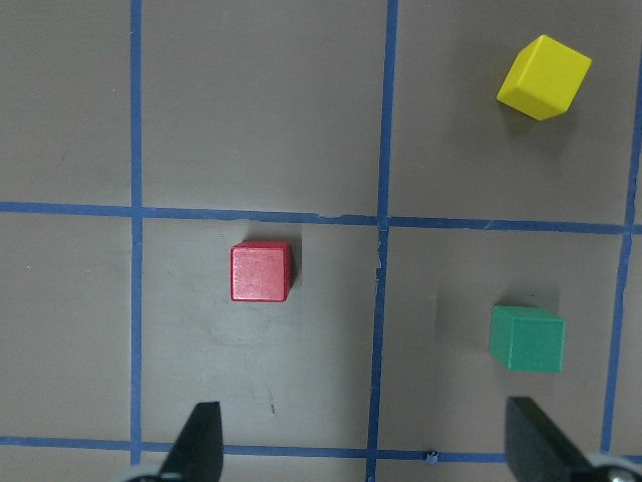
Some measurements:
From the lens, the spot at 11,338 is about 0.467 m away.
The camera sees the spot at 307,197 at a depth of 0.455 m.
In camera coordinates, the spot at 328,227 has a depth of 0.458 m.
